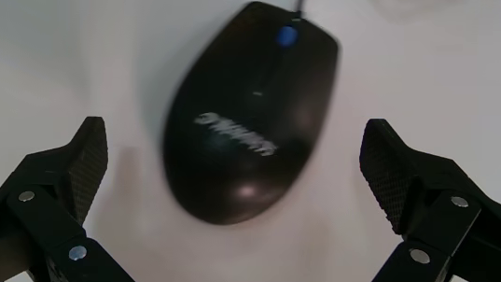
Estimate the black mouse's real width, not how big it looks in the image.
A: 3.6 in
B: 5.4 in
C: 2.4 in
C
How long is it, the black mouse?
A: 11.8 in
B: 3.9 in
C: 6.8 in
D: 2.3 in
B
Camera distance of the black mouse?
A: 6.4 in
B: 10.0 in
A
